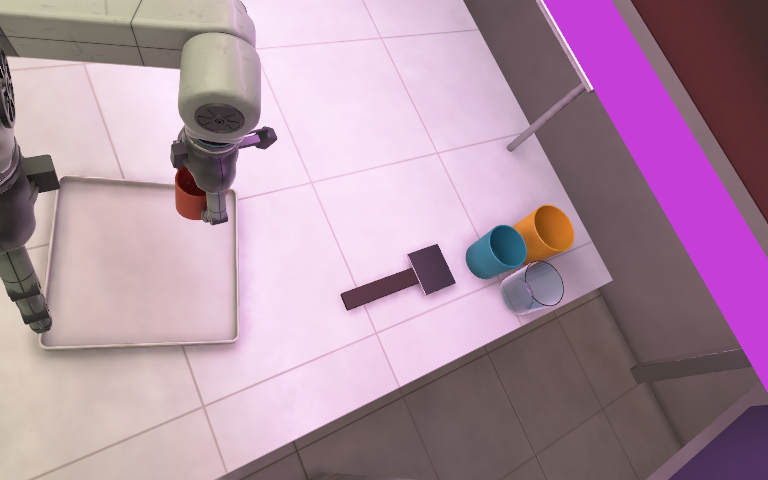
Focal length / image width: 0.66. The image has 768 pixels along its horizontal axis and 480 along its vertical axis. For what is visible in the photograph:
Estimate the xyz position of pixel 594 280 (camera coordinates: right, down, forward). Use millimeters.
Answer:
(470, 90, 1151)

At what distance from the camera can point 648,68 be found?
358 mm

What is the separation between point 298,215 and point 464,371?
1.21m

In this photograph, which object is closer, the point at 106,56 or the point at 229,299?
the point at 106,56

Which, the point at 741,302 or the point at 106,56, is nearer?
the point at 741,302

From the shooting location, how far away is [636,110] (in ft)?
1.13

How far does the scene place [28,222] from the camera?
1.227ft

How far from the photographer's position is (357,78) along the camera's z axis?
1091mm

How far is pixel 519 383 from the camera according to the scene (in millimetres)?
1982

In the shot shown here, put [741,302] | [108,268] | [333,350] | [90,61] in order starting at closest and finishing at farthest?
[741,302], [90,61], [108,268], [333,350]

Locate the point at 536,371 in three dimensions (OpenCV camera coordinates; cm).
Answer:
(60.1, 51.8, 203.3)

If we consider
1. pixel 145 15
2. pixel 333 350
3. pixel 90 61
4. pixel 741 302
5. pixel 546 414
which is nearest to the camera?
pixel 741 302

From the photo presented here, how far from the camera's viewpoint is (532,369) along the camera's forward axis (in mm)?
2029

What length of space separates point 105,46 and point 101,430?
49.4cm

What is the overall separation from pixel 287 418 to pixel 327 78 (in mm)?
663

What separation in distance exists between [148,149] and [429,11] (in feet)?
2.50

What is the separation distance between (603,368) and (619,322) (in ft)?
0.77

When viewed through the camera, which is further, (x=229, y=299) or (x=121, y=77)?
(x=121, y=77)

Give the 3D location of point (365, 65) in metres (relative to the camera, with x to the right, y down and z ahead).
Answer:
(-0.040, -0.376, 1.113)

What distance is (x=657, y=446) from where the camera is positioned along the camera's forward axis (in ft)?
7.01

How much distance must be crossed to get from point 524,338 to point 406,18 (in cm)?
135.1

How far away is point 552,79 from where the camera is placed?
2.23 metres

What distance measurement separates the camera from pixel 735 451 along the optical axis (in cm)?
45.0
